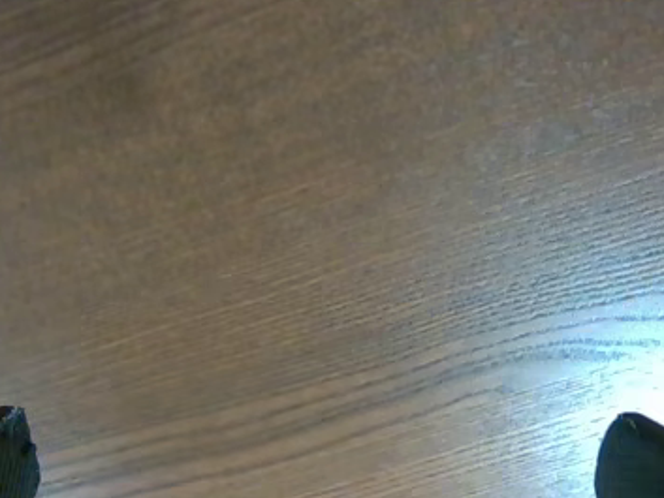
distance camera to point (249,104):
23.0 centimetres
point (249,23) depth estimate:
22.4 centimetres
camera range to point (145,53):
22.6 centimetres
distance from camera to point (418,282):
24.2 centimetres
range to point (236,273):
24.3 centimetres
